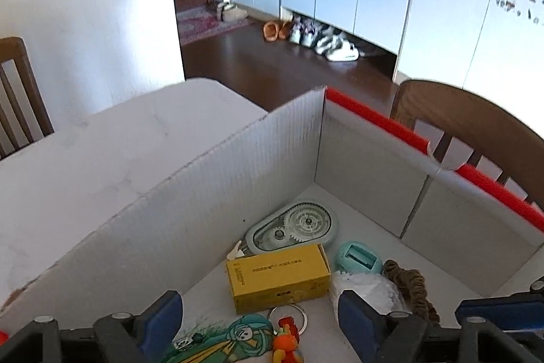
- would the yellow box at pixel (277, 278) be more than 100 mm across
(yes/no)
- no
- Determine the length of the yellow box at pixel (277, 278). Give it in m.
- It measures roughly 0.070 m.
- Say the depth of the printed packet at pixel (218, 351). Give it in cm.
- That's 20.1 cm.
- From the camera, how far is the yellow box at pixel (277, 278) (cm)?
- Close to 24.0 cm.
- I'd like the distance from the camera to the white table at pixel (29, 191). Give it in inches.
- 13.5 in or so.
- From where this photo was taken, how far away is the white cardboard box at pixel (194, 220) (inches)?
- It's about 9.1 in away.
